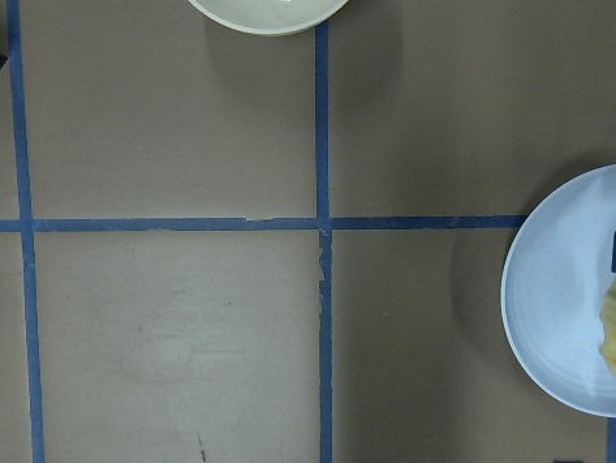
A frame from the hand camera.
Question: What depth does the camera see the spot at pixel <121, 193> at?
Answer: Roughly 19.1 in from the viewpoint.

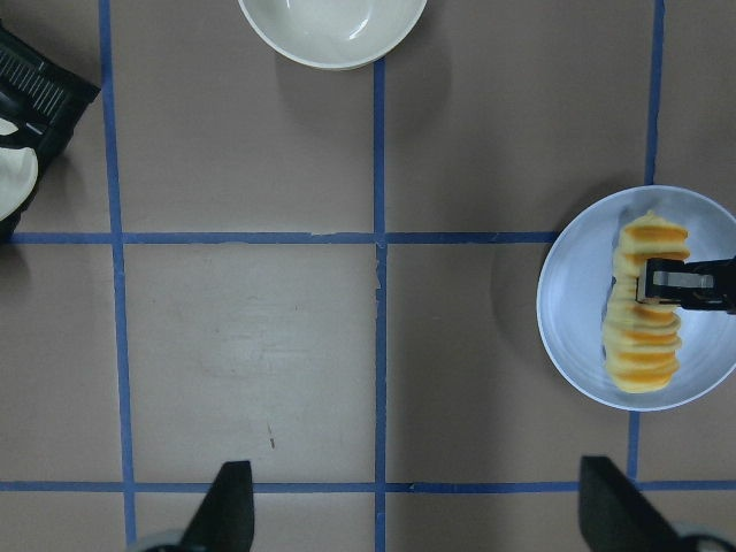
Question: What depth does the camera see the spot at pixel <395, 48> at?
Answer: Roughly 18.3 in from the viewpoint.

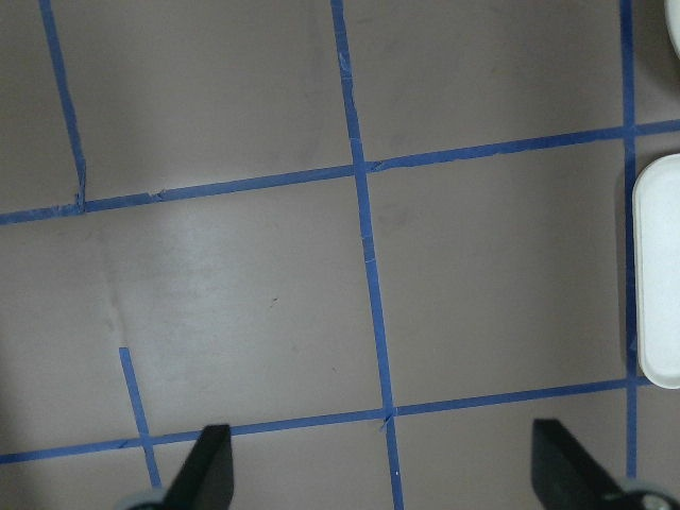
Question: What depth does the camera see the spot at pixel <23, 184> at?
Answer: Roughly 17.4 in from the viewpoint.

